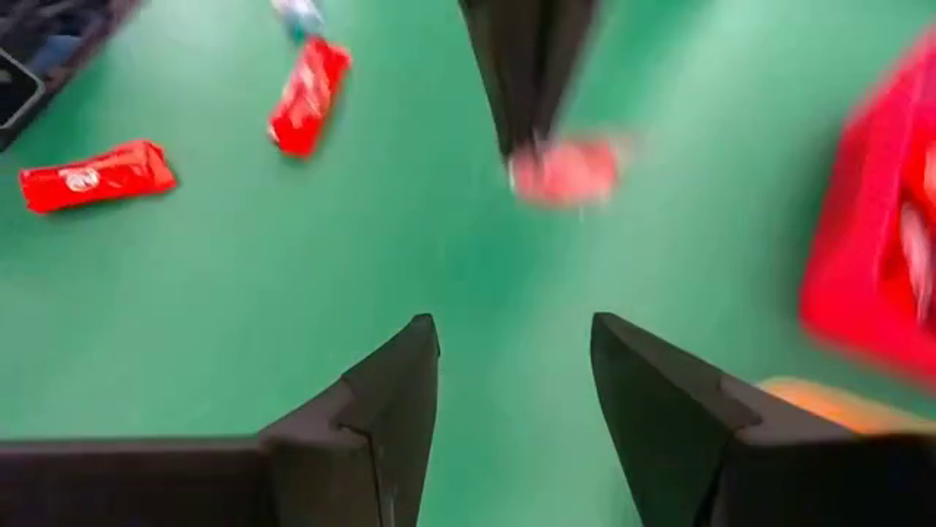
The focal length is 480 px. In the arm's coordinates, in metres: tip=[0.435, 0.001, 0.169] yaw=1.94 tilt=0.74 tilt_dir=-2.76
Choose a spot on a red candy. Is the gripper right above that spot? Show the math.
Red candy: at (297, 119)
Going straight down, the gripper lands at: (488, 409)
Gap right in the picture ≈ -0.123 m
Gap up in the picture ≈ 0.180 m
Picture right, in the arm's axes = (cos(yaw), sin(yaw)) = (cos(1.94), sin(1.94)) = (-0.361, 0.933)
Picture up, in the arm's axes = (-sin(yaw), cos(yaw)) = (-0.933, -0.361)
Move = gap right × picture right + gap up × picture up = -0.123 × (-0.361, 0.933) + 0.180 × (-0.933, -0.361) = (-0.124, -0.180) m
Goal = tip + move = (0.435, 0.001) + (-0.124, -0.180) = (0.311, -0.179) m
Length of the move = √((-0.124)² + (-0.180)²) = 0.219 m
Lined up (within 0.02 m)? 0.219 ≥ 0.02, so no
